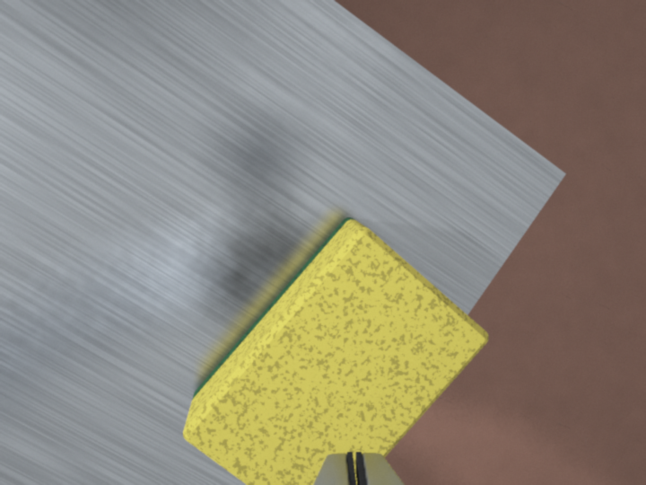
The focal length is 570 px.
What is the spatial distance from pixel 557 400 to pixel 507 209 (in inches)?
34.68

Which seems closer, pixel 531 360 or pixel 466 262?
pixel 466 262

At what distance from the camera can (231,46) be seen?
195 millimetres

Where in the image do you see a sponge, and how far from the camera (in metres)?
(332, 365), 0.181 metres

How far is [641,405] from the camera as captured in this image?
99.9 centimetres

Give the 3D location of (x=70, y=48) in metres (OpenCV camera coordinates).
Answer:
(-0.084, -0.064, 0.190)

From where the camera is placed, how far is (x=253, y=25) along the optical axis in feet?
0.640

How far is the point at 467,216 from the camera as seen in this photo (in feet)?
0.699

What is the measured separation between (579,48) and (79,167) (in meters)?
0.894

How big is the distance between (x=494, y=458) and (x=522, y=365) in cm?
16.9

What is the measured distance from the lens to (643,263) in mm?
960

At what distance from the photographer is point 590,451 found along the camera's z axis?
100.1 centimetres

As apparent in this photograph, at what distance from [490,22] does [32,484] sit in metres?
0.867

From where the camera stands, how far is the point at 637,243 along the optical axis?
3.128 ft

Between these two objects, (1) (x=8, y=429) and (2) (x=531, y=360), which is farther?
(2) (x=531, y=360)

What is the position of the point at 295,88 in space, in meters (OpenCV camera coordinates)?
(-0.010, -0.054, 0.200)

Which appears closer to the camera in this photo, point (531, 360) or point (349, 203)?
point (349, 203)

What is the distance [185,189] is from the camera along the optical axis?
20.1cm
